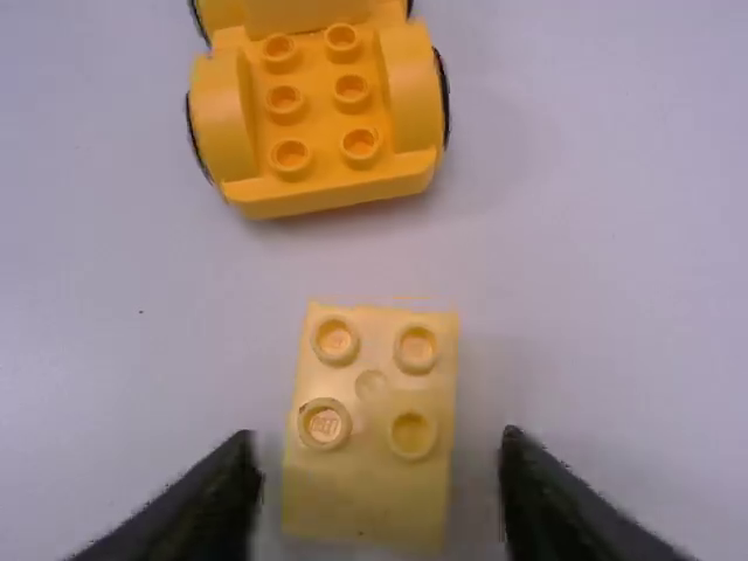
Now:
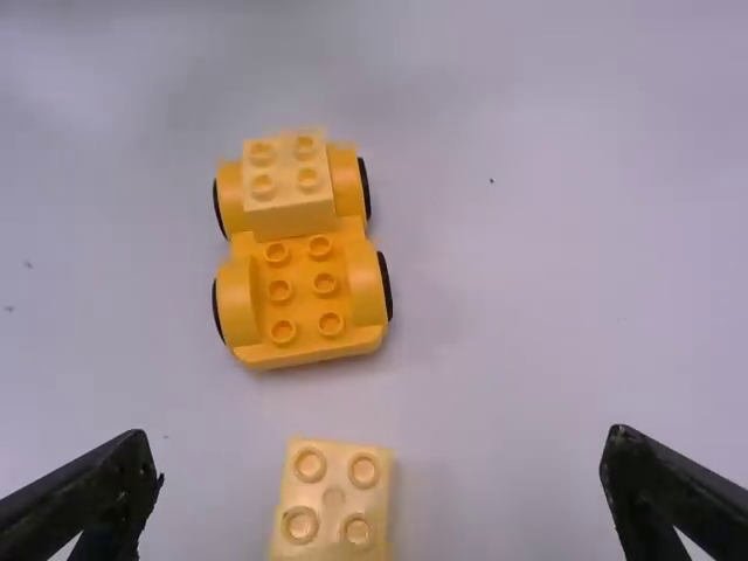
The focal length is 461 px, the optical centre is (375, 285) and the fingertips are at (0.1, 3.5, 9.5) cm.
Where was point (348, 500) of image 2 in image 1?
[395, 390]
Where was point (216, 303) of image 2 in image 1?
[192, 118]
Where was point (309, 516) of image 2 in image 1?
[337, 412]
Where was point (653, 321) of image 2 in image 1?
out of view
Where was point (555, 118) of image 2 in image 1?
out of view
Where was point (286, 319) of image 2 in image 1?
[296, 139]
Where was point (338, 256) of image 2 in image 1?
[370, 53]
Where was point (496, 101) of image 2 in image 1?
out of view
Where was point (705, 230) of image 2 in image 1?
out of view
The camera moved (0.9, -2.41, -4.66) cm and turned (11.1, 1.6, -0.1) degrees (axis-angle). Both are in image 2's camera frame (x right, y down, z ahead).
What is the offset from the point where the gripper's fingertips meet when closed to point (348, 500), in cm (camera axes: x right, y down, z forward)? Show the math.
Match in image 1: (395, 390)
Lens distortion: small
Without the rotation = (395, 390) rotated by (-11.1, -1.6, 0.1) degrees = (383, 489)
Disparity in x = 383 - 348 = 35 px
Pixels from centre = 383 - 375 = 8 px
Depth = (focal length * move right - pixels from centre * move ahead) / disparity = (461 * 0.9 - 8 * (-4.66)) / 35 = (414.9 - (-37.28)) / 35 = 452.18 / 35 = 12.9 cm
Right of the camera = (x - centre x) * depth / focal length = (348 - 375) * 12.9 / 461 = -0.8 cm
Down from the camera = (y - centre y) * depth / focal length = (500 - 285) * 12.9 / 461 = 6.0 cm
Offset = (right, down, depth) - fingertips = (-0.8, 6.0, 12.9) - (0.1, 3.5, 9.5) = (-0.9, 2.5, 3.4) cm
Between the fingers? no
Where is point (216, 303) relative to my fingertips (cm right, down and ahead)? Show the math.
Match in image 1: (192, 118)
Lens distortion: small
Without the rotation = (192, 118) rotated by (-11.1, -1.6, 0.1) degrees = (187, 212)
Disparity in y = 212 - 303 = -91 px
Pixels from centre = 212 - 285 = -73 px
Depth = (focal length * move down - pixels from centre * move ahead) / disparity = (461 * (-2.41) - (-73) * (-4.66)) / (-91) = (-1111.01 - 340.18) / (-91) = -1451.19 / (-91) = 15.9 cm
Right of the camera = (x - centre x) * depth / focal length = (216 - 375) * 15.9 / 461 = -5.5 cm
Down from the camera = (y - centre y) * depth / focal length = (303 - 285) * 15.9 / 461 = 0.6 cm
Offset = (right, down, depth) - fingertips = (-5.5, 0.6, 15.9) - (0.1, 3.5, 9.5) = (-5.6, -2.9, 6.4) cm
Between the fingers? no
